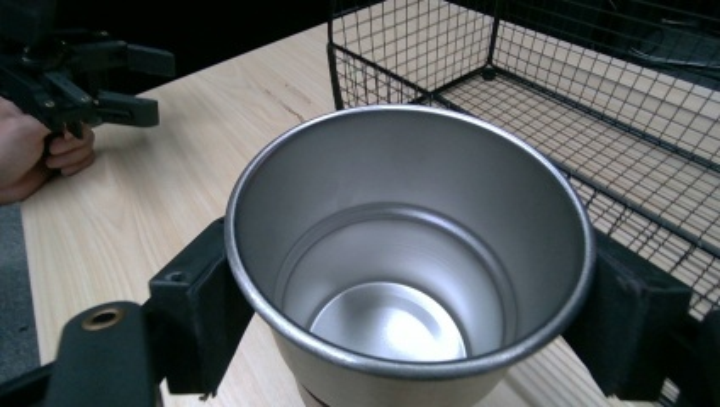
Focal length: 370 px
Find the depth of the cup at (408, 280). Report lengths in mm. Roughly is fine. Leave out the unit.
133

